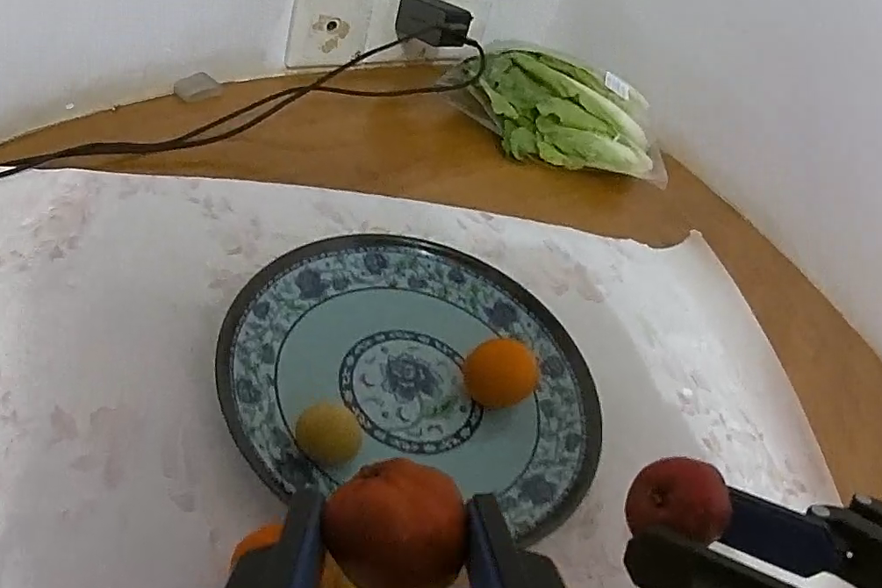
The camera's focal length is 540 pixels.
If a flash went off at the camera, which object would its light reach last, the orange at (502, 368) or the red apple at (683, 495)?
The orange.

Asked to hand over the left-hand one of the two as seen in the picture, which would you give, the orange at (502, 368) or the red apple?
The orange.

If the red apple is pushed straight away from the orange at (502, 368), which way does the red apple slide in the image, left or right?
Right.

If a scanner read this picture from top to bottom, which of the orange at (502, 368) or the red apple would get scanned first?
The orange.

